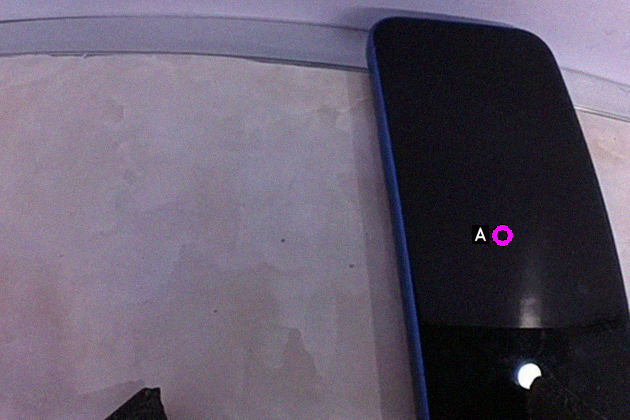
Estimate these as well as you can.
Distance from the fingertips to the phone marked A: 0.062 m.
